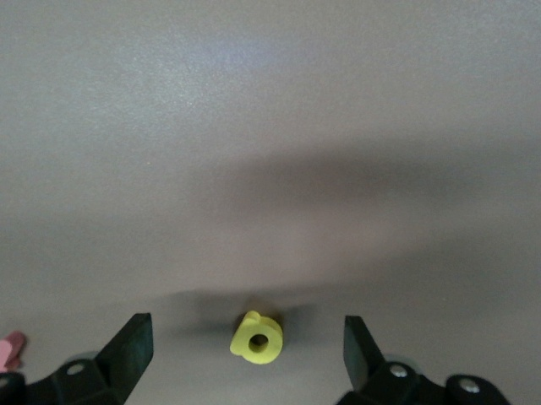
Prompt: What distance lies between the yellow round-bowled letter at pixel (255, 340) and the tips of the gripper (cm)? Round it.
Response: 2

